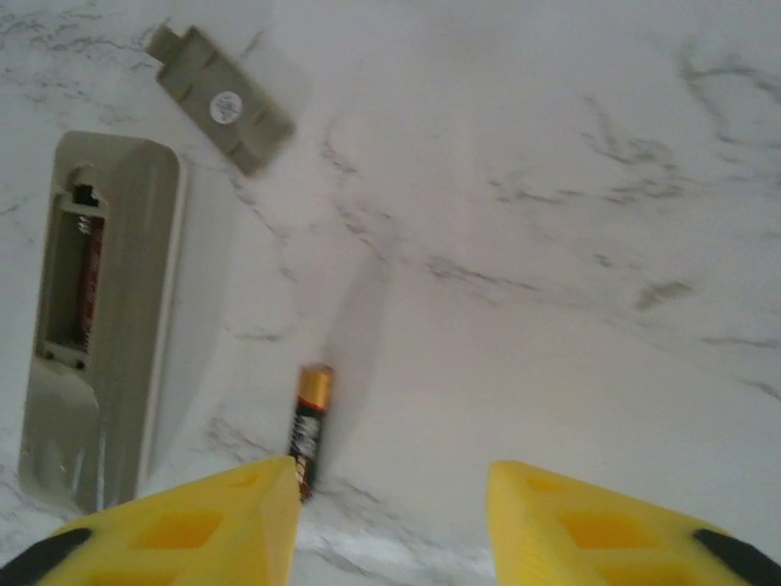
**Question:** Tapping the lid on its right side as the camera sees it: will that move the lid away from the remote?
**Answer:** No

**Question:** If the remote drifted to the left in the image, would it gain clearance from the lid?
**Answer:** Yes

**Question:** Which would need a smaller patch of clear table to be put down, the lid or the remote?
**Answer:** The lid

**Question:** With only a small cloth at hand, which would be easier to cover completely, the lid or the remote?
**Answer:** The lid

